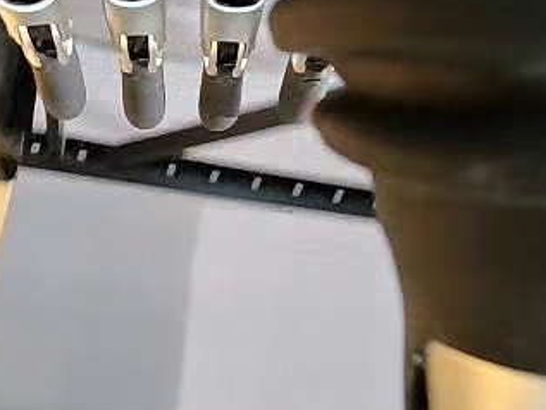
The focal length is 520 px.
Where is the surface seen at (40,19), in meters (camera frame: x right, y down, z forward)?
(-0.064, -0.051, 0.134)

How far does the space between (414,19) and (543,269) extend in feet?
0.090

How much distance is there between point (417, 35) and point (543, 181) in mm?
18

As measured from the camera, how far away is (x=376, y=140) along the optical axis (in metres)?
0.063

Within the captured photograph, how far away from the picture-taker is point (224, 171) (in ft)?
2.145

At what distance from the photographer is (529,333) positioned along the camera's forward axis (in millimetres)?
57

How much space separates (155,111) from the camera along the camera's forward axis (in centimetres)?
18.9

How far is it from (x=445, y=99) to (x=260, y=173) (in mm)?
602

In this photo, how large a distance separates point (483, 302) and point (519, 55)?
0.98 inches

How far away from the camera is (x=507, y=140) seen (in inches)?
2.06

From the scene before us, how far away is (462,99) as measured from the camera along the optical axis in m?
0.056

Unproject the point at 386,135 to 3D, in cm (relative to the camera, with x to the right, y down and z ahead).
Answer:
(1.2, -0.8, 6.1)

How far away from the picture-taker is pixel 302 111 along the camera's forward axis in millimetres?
173

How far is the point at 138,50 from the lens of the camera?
160 mm

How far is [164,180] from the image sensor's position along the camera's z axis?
2.077ft

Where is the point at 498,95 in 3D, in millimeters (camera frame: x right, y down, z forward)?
(21, -10, 54)
